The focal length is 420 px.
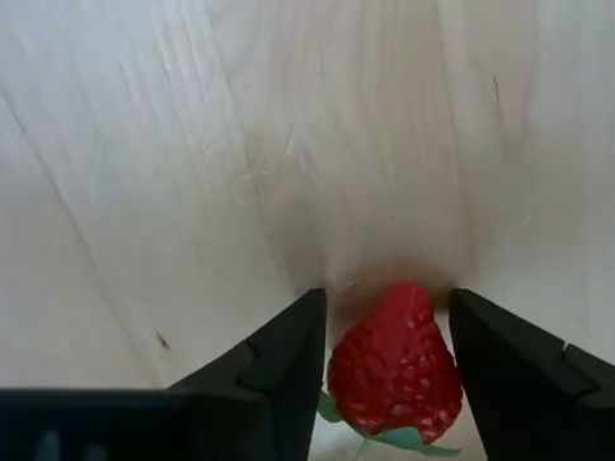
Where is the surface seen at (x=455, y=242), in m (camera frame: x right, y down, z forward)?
(0.035, 0.003, 0.096)

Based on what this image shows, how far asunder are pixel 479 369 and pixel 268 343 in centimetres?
4.3

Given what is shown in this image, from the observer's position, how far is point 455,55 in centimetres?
8.2

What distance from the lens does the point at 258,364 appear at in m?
0.066

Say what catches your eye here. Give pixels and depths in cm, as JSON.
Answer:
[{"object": "strawberry", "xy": [393, 365], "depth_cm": 8.6}]

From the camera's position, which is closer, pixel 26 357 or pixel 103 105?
pixel 103 105

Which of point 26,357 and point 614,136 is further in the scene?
point 26,357

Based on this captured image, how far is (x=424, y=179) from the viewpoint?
0.091 metres

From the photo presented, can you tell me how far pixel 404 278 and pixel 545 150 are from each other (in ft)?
0.141

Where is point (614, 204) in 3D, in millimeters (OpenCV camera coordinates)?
(72, -6, 91)

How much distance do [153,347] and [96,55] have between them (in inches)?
2.72

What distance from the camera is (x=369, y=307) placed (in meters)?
0.103

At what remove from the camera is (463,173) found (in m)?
0.090

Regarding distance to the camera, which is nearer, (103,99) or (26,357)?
(103,99)

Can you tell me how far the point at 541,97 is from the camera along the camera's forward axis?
0.276 feet

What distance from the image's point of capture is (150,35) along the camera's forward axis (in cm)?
8.4

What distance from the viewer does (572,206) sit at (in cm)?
9.2
